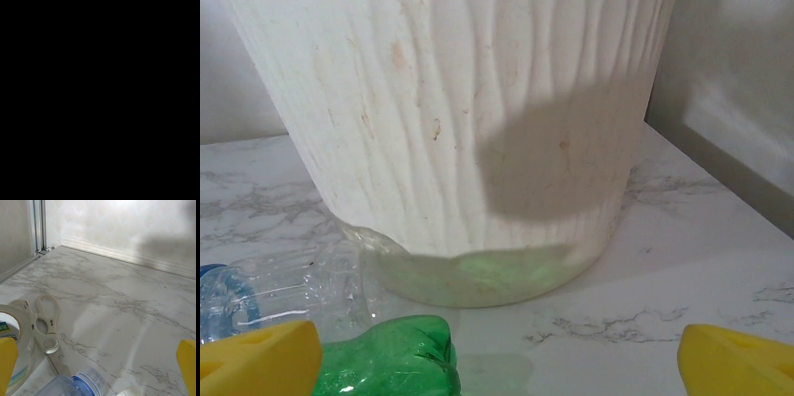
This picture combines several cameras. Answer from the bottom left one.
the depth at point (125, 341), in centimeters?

24.6

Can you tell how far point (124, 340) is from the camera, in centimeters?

24.7

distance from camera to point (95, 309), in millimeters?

293

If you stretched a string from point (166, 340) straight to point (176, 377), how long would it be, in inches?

2.4

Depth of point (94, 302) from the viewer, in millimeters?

309

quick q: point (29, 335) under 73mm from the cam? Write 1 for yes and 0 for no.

0

